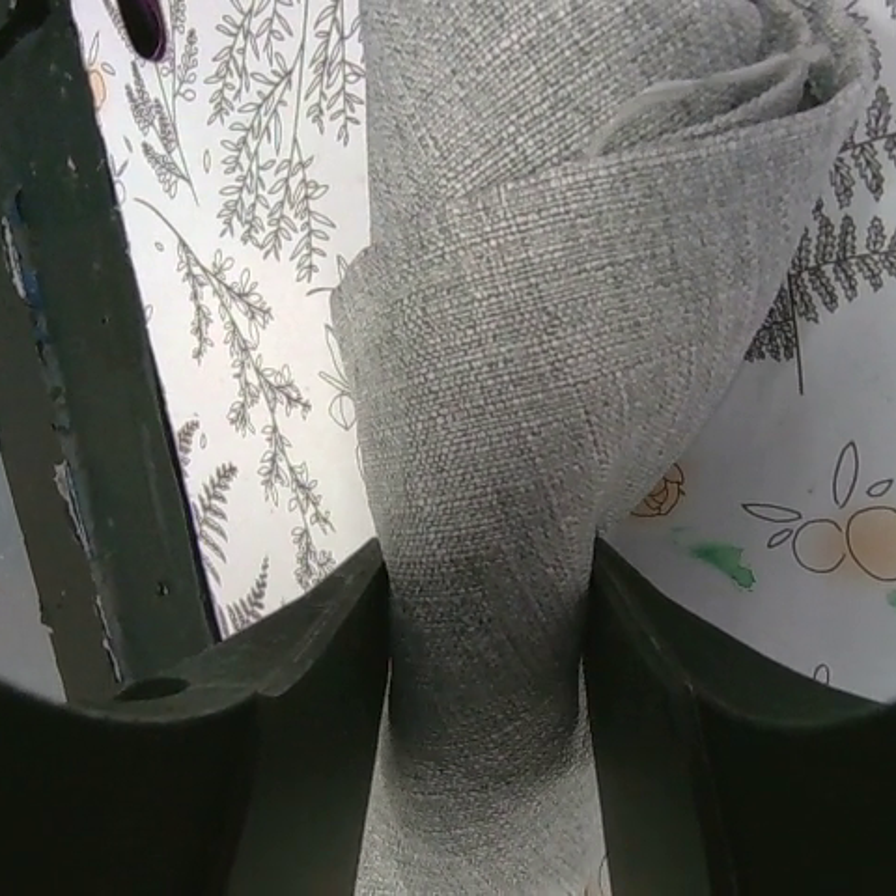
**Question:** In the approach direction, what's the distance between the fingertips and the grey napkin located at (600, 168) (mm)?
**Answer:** approx. 6 mm

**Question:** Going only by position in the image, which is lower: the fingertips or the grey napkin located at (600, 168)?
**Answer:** the fingertips

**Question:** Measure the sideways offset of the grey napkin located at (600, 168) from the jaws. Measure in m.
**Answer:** right 0.015 m

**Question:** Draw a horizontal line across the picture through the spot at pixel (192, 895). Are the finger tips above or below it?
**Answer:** above

